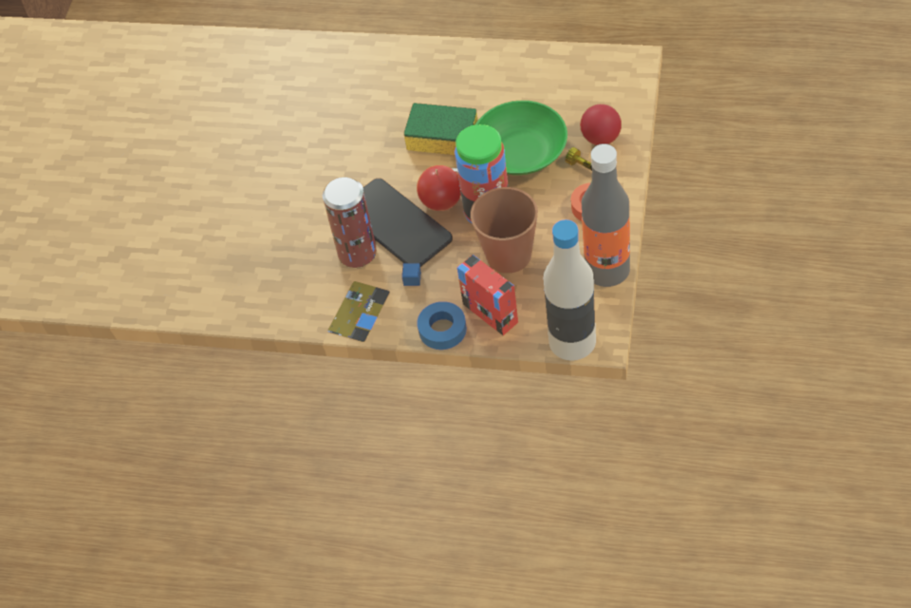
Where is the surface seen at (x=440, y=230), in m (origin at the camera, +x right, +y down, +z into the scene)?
(-0.020, -0.099, 2.151)

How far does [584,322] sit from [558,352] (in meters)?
0.075

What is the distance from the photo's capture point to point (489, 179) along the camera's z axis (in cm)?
206.9

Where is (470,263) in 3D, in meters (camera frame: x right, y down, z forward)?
(0.019, -0.051, 2.021)

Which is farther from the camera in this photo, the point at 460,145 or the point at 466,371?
the point at 466,371

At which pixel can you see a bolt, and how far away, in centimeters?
(576, 159), 219.0 centimeters

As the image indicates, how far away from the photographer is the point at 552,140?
7.286ft

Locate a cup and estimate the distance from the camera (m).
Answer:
(506,221), 2.119 m

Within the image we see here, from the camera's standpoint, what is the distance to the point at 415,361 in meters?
2.071

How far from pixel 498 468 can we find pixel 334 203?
108.8 centimetres

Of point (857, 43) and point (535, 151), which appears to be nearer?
point (535, 151)

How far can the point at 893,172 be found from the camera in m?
3.314

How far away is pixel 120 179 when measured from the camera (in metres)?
2.270

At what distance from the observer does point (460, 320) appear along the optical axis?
6.723 feet

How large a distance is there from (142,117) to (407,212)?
1.473 feet

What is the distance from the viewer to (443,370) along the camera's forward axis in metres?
3.138

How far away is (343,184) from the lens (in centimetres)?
204.9

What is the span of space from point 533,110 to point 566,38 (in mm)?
1431

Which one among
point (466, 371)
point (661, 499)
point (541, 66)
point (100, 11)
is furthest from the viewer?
point (100, 11)
